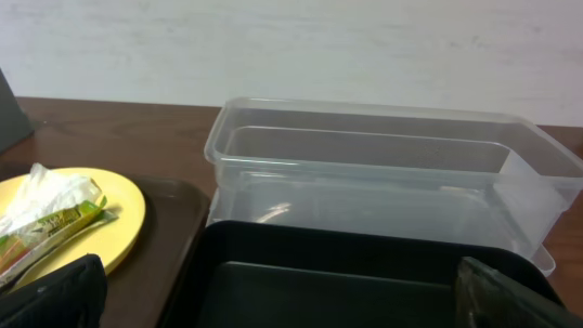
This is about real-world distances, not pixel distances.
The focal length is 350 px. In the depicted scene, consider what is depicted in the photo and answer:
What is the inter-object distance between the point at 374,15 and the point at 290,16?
12.6 cm

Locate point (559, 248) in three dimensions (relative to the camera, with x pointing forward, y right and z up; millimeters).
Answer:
(366, 270, -85)

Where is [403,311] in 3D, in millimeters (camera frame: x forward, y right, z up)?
(285, 89, -117)

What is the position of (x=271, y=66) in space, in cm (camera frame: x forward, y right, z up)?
(57.4, -3.3, 16.0)

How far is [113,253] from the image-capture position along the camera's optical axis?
0.975 ft

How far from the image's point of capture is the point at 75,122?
524 mm

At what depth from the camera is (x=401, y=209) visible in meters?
0.330

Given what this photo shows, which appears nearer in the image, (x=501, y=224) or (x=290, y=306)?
(x=290, y=306)

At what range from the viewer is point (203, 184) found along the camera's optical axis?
0.414 meters

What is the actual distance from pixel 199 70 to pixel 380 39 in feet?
0.970

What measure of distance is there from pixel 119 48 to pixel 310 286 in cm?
48.8

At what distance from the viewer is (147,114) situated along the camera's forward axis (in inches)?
22.34

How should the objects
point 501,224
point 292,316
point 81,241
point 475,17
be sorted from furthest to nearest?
point 475,17
point 501,224
point 81,241
point 292,316

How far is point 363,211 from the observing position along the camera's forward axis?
1.088ft

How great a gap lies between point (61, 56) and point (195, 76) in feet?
0.741

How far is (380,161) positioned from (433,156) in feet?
0.194

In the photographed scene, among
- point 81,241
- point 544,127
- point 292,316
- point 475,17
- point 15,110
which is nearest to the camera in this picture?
point 292,316

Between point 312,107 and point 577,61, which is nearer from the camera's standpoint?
point 312,107

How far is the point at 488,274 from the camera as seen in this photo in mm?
82

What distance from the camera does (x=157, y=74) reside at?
22.78 inches

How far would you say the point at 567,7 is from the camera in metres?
0.534

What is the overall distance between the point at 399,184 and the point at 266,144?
15.9 cm

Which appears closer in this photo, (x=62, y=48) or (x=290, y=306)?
(x=290, y=306)
